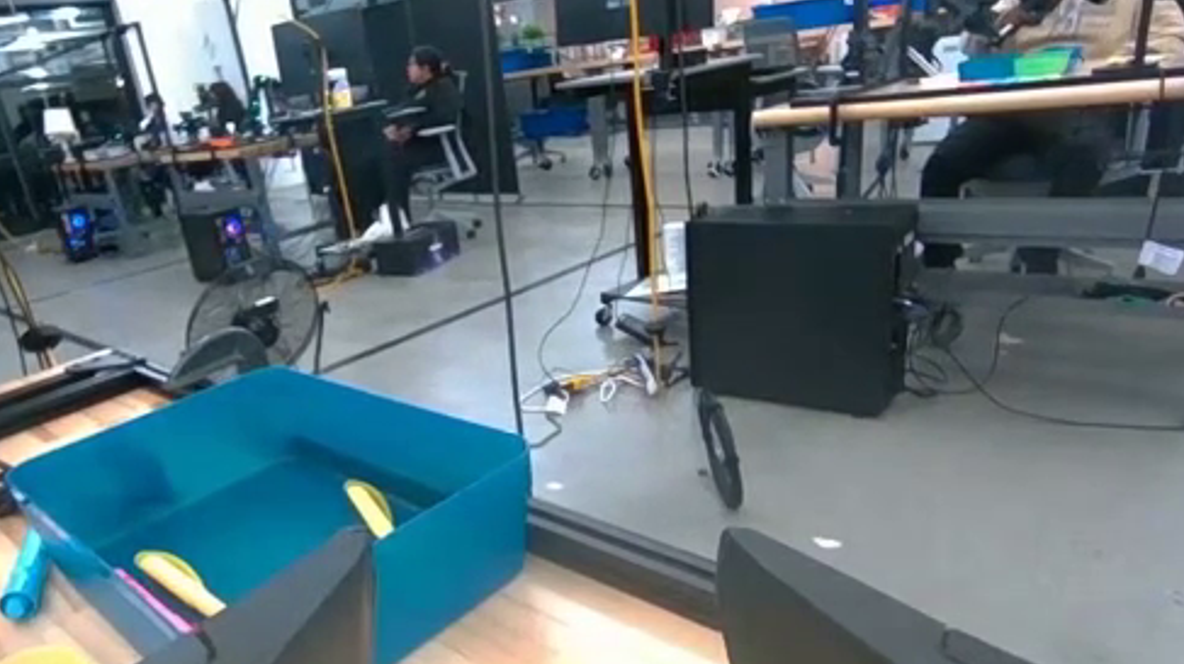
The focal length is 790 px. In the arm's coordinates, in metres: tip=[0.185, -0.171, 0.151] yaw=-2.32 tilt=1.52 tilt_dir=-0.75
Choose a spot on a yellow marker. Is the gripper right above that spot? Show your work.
Yellow marker: at (161, 565)
Spot straight below the gripper: below the image
Offset right in the image ≈ -0.202 m
Offset up in the image ≈ 0.271 m
Image right, in the arm's axes = (cos(yaw), sin(yaw)) = (cos(-2.32), sin(-2.32)) = (-0.681, -0.732)
Image up, in the arm's axes = (-sin(yaw), cos(yaw)) = (0.732, -0.681)
Move = offset right × image right + offset up × image up = -0.202 × (-0.681, -0.732) + 0.271 × (0.732, -0.681) = (0.336, -0.037) m
Goal = tip + move = (0.185, -0.171) + (0.336, -0.037) = (0.521, -0.208) m
Distance to move = √(0.336² + (-0.037)²) = 0.338 m
Lined up (within 0.02 m)? 0.338 ≥ 0.02, so no
